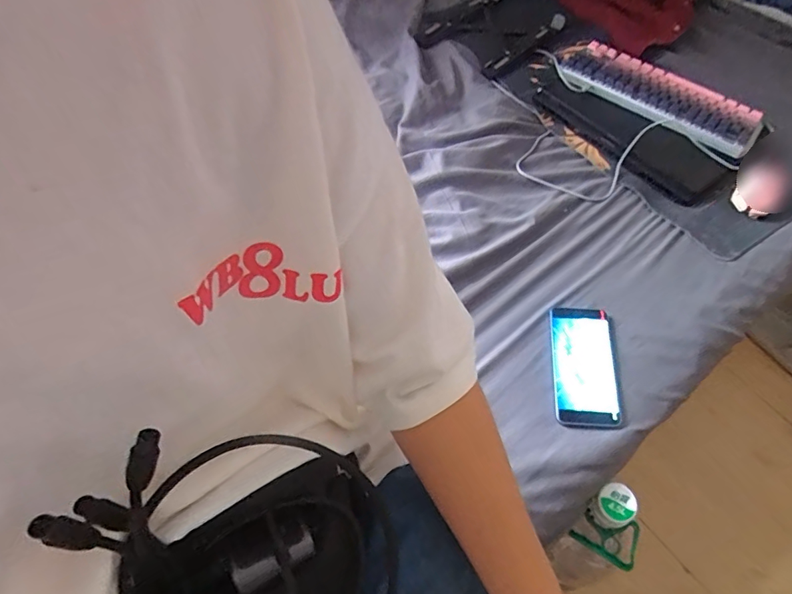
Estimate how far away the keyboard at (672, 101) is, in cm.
87.3
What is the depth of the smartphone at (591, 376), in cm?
61.5
